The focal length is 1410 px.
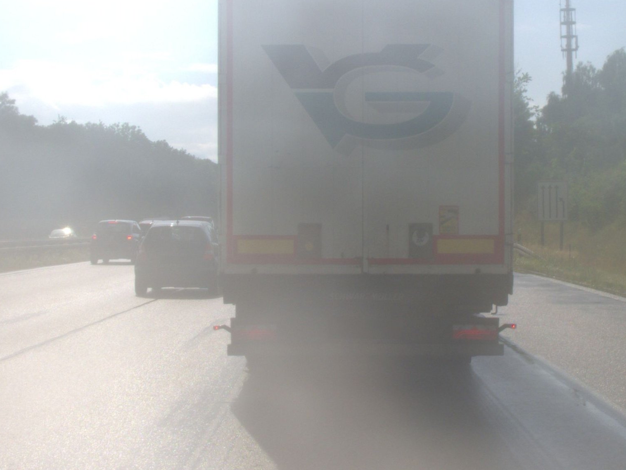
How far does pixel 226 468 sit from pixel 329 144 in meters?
3.85

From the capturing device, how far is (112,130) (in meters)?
11.8

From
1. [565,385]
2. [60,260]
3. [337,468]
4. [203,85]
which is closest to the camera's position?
[337,468]

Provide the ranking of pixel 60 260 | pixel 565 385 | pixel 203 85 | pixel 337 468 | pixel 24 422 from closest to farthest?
1. pixel 337 468
2. pixel 24 422
3. pixel 203 85
4. pixel 565 385
5. pixel 60 260

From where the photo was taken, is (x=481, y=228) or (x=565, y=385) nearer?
(x=481, y=228)

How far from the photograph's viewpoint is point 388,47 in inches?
473

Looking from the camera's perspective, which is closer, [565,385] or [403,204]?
[403,204]

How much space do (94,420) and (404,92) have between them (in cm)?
378

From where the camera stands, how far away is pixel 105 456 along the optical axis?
29.8 feet

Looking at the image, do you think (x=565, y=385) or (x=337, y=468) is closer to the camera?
(x=337, y=468)

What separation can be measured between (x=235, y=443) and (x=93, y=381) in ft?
12.9

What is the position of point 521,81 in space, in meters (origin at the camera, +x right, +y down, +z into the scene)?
(1.74, -1.28, 11.88)

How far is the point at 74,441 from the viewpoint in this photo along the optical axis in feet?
32.0

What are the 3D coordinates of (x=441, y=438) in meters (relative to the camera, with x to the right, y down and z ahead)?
(0.90, 1.42, 9.97)

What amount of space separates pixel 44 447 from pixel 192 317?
2.63 metres

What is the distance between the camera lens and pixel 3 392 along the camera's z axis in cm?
1258

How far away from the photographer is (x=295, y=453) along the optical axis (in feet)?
30.8

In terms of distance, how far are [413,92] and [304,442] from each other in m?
3.55

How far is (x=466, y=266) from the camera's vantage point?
1196cm

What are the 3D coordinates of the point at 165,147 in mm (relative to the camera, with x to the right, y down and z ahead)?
(-1245, -729, 11896)

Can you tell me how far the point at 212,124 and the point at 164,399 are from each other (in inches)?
93.7

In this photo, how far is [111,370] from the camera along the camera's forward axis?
13946mm

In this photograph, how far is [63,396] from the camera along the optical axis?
469 inches
